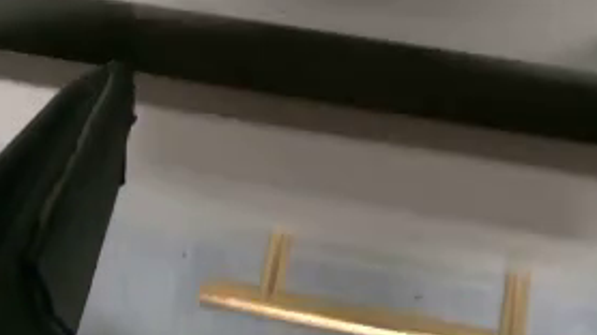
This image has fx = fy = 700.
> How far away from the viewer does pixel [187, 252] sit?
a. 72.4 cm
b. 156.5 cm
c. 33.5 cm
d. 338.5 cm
a.
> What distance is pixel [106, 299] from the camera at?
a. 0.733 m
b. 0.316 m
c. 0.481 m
a.
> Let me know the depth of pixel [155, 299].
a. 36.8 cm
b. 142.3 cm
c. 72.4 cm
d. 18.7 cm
c.
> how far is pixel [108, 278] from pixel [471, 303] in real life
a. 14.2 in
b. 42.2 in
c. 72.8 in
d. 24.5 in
a.
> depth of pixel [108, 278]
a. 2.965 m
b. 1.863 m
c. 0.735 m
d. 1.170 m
c.
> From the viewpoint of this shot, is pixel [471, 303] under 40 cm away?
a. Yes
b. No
b.
